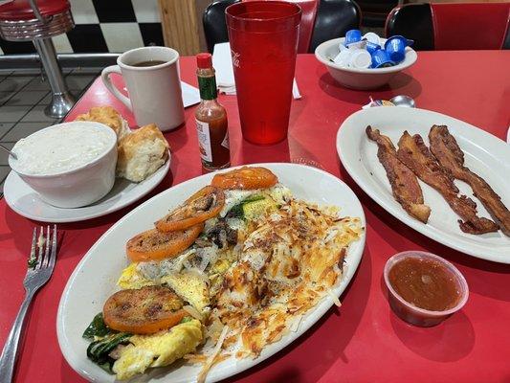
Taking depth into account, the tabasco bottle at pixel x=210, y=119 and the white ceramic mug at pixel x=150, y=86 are 11.8 centimetres apart.
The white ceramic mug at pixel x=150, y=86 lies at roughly 65.5 centimetres from the camera.
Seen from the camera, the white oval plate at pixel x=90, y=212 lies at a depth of 56.0 centimetres.
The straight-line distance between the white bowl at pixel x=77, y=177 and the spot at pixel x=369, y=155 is 35.2 centimetres.
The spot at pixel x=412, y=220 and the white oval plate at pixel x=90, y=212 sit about 34.4 centimetres from each other.
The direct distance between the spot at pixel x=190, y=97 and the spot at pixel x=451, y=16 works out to 53.0 centimetres.
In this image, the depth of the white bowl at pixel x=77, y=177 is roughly 53.4 centimetres.
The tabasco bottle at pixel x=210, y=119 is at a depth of 58.8 centimetres.
